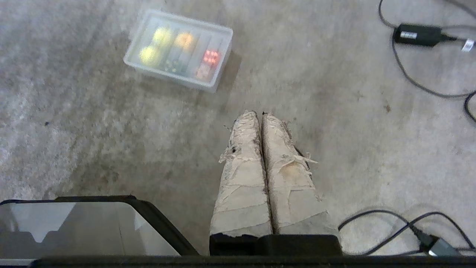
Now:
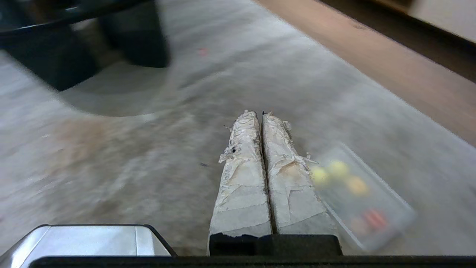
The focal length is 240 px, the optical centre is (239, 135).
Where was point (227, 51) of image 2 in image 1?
out of view
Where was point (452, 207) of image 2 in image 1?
[447, 148]
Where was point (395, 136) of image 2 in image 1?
[401, 61]
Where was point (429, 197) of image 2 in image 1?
[424, 137]
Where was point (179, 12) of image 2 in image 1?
out of view
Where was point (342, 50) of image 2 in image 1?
out of view
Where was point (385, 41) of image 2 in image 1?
out of view
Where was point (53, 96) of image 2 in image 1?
out of view
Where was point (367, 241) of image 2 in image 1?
[348, 185]
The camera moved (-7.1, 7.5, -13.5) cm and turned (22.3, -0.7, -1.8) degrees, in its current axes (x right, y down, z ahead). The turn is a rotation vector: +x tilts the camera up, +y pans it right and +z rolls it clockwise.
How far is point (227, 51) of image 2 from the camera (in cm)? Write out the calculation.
Match in image 1: out of view, so can't triangulate
Estimated depth ≈ 119.0 cm
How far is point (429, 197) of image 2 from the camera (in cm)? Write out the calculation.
Match in image 1: (424, 137)
Lens distortion: small
Without the rotation = (424, 137) rotated by (-22.3, 0.7, 1.8) degrees = (444, 243)
Parallax in y = 243 - 197 = 46 px
Pixels from centre = 243 - 135 = 108 px
Depth = (focal length · move down - pixels from centre · move ahead) / parallax = (240 · 7.5 - 108 · (-13.5)) / 46 = (1800 - (-1458)) / 46 = 3258 / 46 = 70.8 cm
